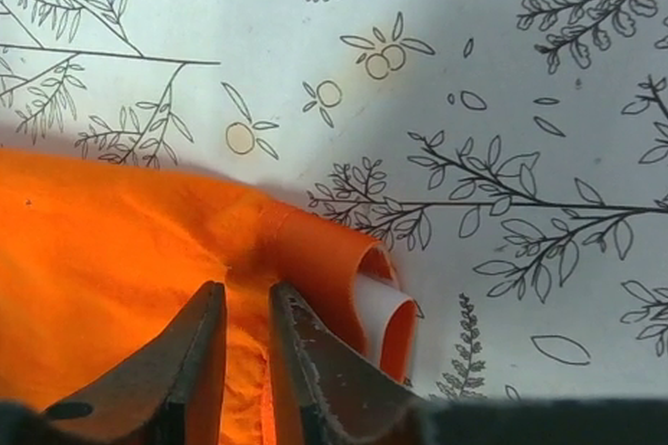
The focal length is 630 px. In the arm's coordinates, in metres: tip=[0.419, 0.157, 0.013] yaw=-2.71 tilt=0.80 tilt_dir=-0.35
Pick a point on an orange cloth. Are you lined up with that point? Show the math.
Orange cloth: at (52, 251)
Where the gripper would land, going straight down: (257, 289)
Offset right in the picture ≈ -0.076 m
Offset up in the picture ≈ -0.007 m (measured in the arm's xy plane; from this camera angle, the point appears above the landing spot)
Picture right, in the arm's axes = (cos(yaw), sin(yaw)) = (cos(-2.71), sin(-2.71)) = (-0.908, -0.418)
Picture up, in the arm's axes = (-sin(yaw), cos(yaw)) = (0.418, -0.908)
Move = offset right × picture right + offset up × picture up = -0.076 × (-0.908, -0.418) + (-0.007) × (0.418, -0.908) = (0.066, 0.038) m
Goal = tip + move = (0.419, 0.157) + (0.066, 0.038) = (0.485, 0.195) m
Length of the move = √(0.066² + 0.038²) = 0.076 m
Lined up (within 0.02 m)? 0.076 ≥ 0.02, so no
